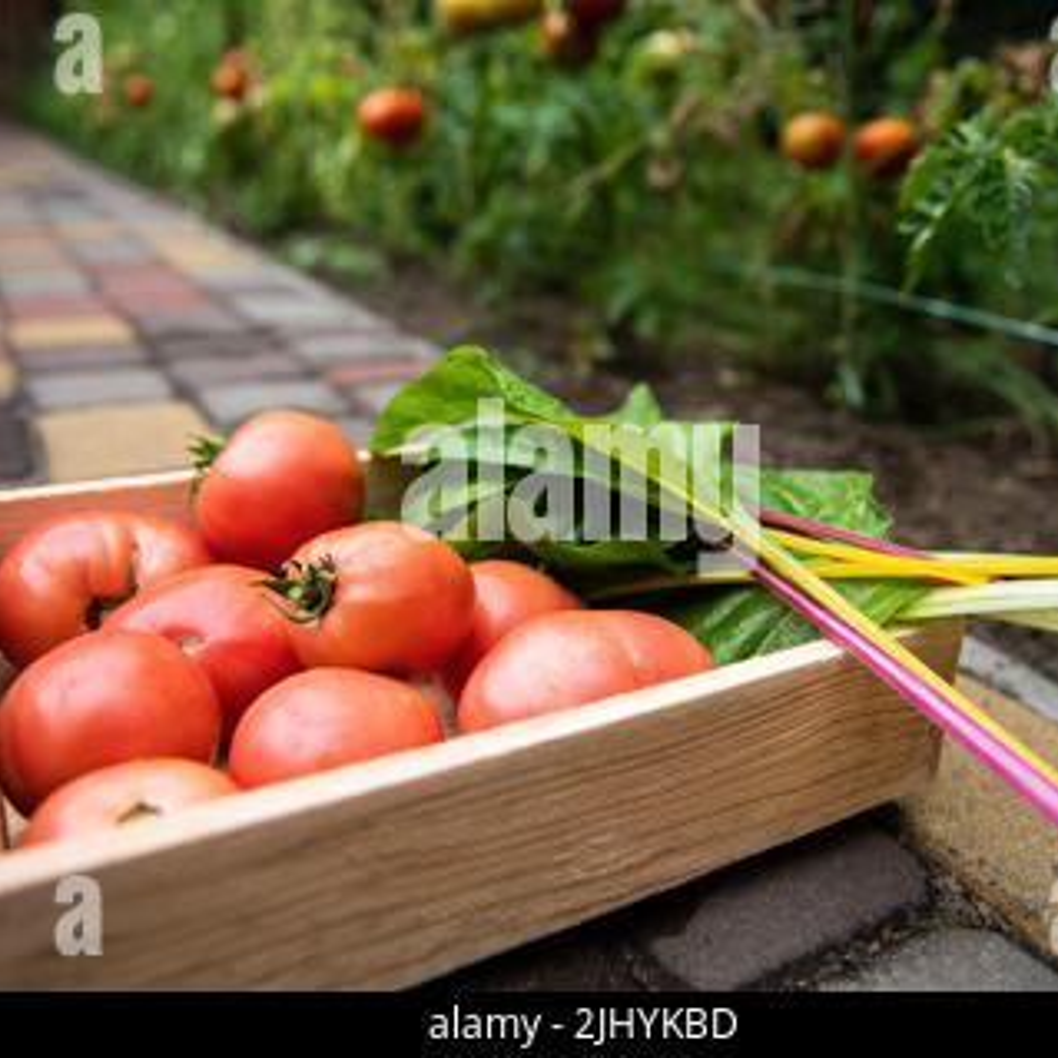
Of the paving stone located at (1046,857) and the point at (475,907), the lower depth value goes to the point at (475,907).
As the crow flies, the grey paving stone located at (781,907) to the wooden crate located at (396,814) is 17.1 cm.
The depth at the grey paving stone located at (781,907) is 61.7 cm.
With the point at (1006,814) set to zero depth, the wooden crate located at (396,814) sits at -16.4 cm.
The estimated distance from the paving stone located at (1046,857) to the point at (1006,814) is 3.1 cm.
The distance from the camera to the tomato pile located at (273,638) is 63.1 cm.
